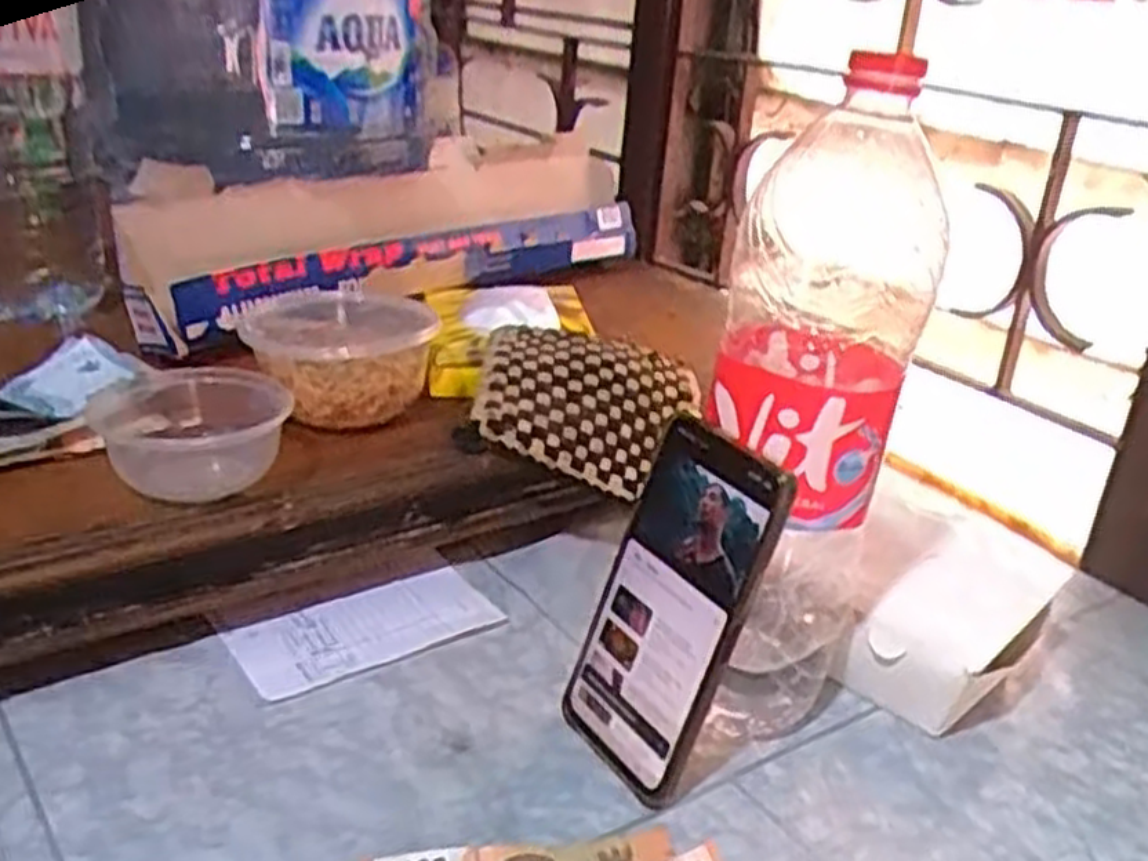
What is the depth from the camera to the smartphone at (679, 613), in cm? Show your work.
Opposite edges: (738, 444), (609, 767)
Real size across the view ≈ 16.1 cm
Apparent size = √((738 − 609)² + (767 − 444)²) = 348 px
Focal length ≈ 1040 px
Depth = focal length × real size / apparent size = 1040 × 16.1 / 348 = 48.1 cm
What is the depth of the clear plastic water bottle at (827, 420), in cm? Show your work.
Opposite edges: (891, 54), (717, 745)
Real size across the view ≈ 33.0 cm
Apparent size = √((891 − 717)² + (745 − 54)²) = 713 px
Depth = focal length × real size / apparent size = 1040 × 33.0 / 713 = 48.1 cm
